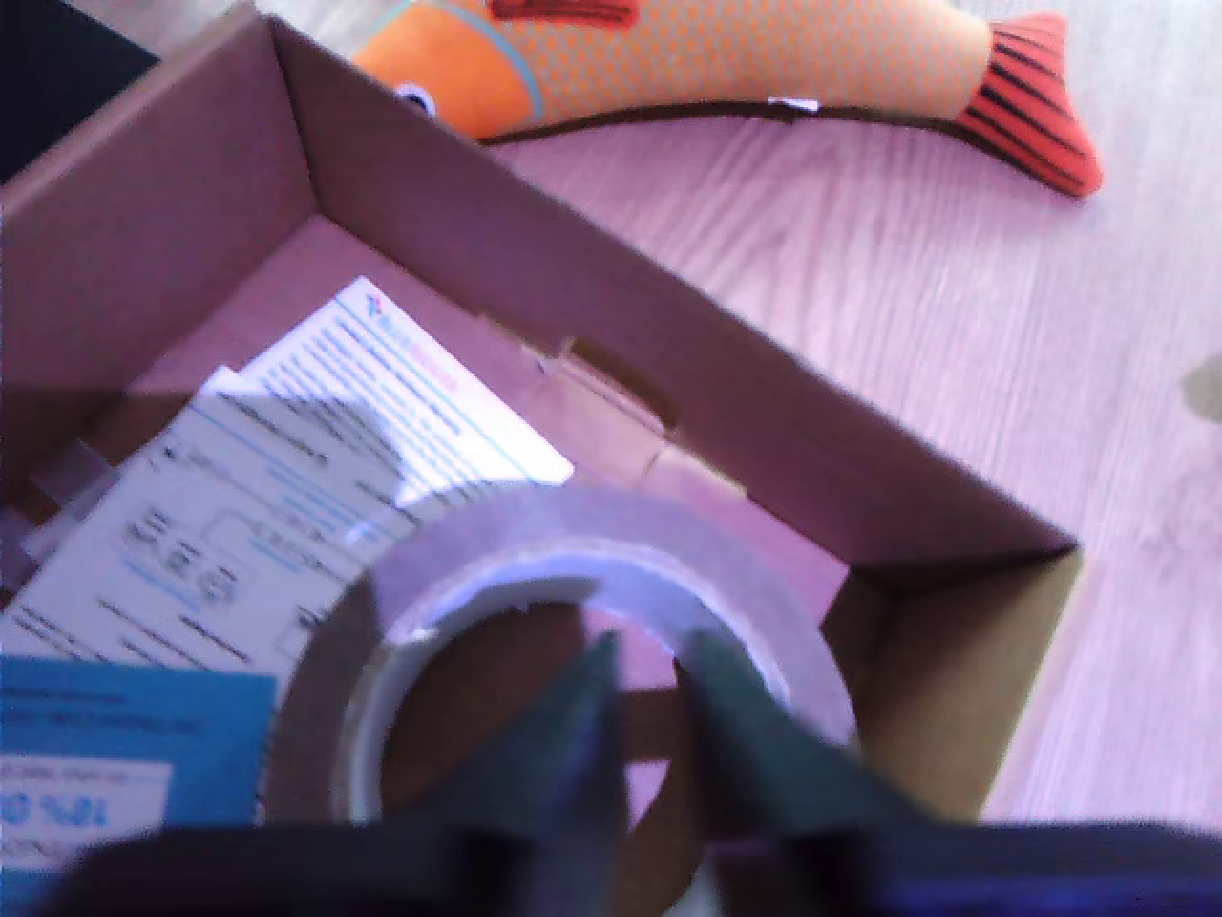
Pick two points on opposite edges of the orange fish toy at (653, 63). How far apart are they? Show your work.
Physical size ≈ 20.7 cm
Opposite edges: (375, 37), (1070, 104)
Size in the image = √((1070 − 375)² + (104 − 37)²) = 698 px
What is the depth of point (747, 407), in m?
0.190
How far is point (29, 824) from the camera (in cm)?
17.4
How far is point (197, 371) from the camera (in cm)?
21.2
